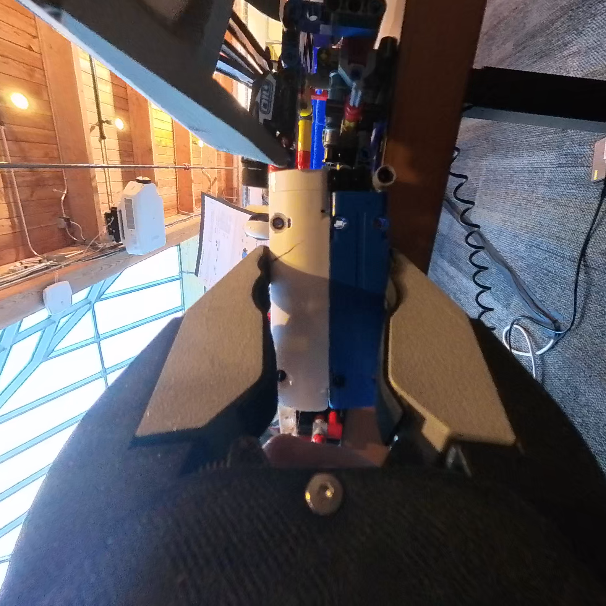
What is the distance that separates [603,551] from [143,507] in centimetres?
7.1

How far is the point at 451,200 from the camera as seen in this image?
5.091 ft

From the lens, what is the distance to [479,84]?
0.381 metres

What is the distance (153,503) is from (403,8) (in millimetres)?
173

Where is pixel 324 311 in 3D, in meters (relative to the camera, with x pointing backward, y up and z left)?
(-0.125, -0.002, -0.010)

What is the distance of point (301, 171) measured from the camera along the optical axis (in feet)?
0.364

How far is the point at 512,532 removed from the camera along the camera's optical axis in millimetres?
46

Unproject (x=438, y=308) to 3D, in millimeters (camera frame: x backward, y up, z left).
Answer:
(-92, -1, -43)

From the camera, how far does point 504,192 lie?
1117 mm

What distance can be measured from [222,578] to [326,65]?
17.3 cm

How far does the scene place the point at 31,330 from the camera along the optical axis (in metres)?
5.274

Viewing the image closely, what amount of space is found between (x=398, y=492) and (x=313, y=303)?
8.0 cm

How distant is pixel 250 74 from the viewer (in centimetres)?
14.0

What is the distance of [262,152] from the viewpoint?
0.339 feet

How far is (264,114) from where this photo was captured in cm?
12.6

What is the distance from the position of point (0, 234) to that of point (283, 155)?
380.2 cm

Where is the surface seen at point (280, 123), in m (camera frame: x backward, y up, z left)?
(-0.128, 0.078, 0.009)
